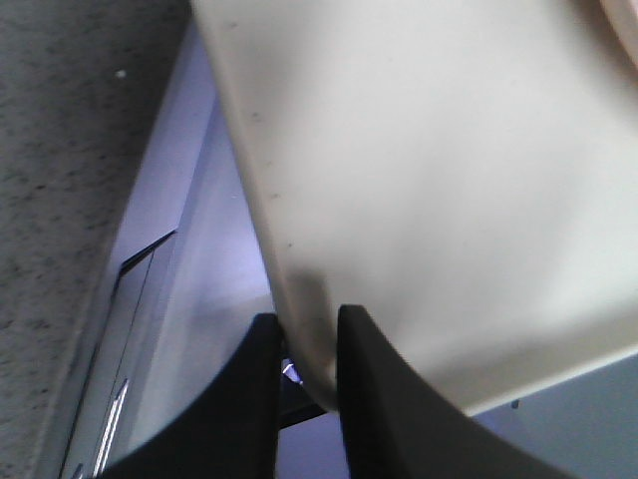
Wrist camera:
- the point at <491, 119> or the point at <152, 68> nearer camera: the point at <491, 119>
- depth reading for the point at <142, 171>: 7.7 inches
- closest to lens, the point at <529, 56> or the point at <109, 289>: the point at <529, 56>
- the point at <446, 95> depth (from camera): 5.3 inches
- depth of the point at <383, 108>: 5.2 inches
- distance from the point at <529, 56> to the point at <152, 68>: 5.3 inches
